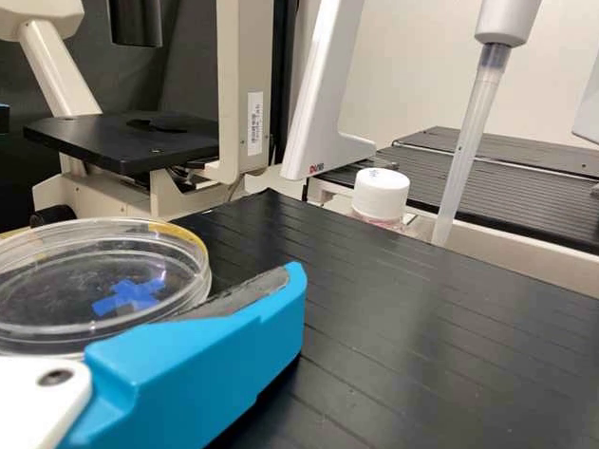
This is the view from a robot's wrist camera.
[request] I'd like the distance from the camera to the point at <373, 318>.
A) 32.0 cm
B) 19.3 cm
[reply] B
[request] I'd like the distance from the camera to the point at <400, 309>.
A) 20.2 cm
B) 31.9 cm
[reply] A
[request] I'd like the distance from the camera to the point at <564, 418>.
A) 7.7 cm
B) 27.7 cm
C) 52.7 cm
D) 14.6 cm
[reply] D
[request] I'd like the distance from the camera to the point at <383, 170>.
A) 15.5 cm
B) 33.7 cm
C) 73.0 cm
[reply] B
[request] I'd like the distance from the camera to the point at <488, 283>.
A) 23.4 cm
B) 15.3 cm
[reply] A
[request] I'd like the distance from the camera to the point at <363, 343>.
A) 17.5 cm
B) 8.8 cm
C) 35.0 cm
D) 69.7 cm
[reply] A
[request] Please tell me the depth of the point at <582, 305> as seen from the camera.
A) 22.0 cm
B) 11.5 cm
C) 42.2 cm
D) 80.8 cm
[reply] A
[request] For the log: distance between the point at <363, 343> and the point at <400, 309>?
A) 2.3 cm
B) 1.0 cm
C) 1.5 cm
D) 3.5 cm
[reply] D
